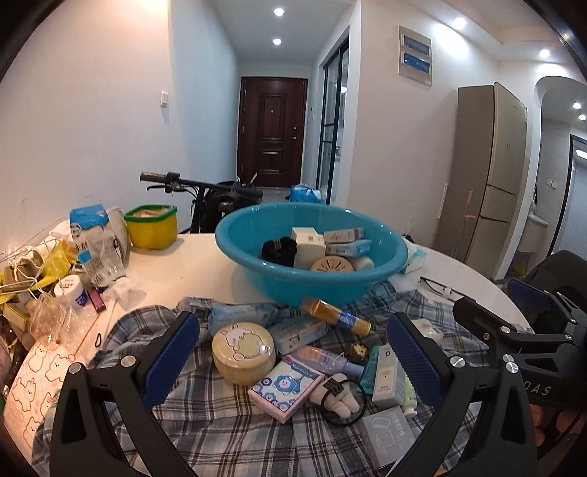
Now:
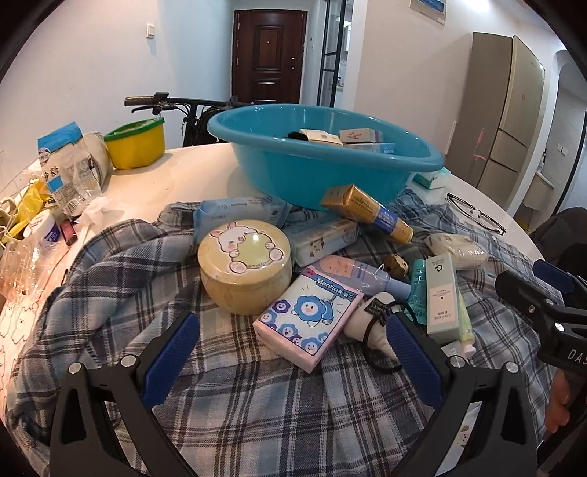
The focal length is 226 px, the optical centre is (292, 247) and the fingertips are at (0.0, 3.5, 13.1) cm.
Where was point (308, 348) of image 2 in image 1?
[281, 407]
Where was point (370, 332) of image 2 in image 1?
[325, 400]
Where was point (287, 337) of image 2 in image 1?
[269, 400]
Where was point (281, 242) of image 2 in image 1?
[268, 341]
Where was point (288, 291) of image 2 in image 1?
[271, 372]
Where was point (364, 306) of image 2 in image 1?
[323, 383]
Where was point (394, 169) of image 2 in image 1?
[355, 282]
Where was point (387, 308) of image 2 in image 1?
[338, 384]
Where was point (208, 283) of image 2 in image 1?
[219, 365]
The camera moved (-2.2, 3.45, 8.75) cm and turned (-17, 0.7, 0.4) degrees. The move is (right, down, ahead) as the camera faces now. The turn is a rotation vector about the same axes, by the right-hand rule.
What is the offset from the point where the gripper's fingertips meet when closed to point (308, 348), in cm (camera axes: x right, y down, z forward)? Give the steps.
Match in image 1: (281, 407)
Lens distortion: too large to triangulate
Estimated depth ≈ 13.1 cm
Right of the camera ≈ 1.0 cm
Down from the camera ≈ 6.3 cm
Offset = (right, down, depth) − fingertips = (1.0, 6.3, 13.1) − (0.0, 3.5, 13.1) = (1.0, 2.8, 0.0) cm
Between the fingers? no
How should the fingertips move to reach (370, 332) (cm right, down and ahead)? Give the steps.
Match in image 1: (325, 400)
Lens distortion: significant, but it mostly cancels in the depth
Corrected for the turn = (325, 400) rotated by (17, -0.7, -0.4) degrees = (319, 316)
Shift in x = 319 − 370 = -51 px
Pixels from centre = 319 − 292 = 27 px
Depth = (focal length × move right − pixels from centre × move ahead) / shift = (226 × (-2.2) − 27 × 8.75) / (-51) = (-497.2 − 236.25) / (-51) = -733.45 / (-51) = 14.4 cm
Right of the camera ≈ 5.4 cm
Down from the camera ≈ 6.0 cm
Offset = (right, down, depth) − fingertips = (5.4, 6.0, 14.4) − (0.0, 3.5, 13.1) = (5.4, 2.5, 1.3) cm
Between the fingers? no
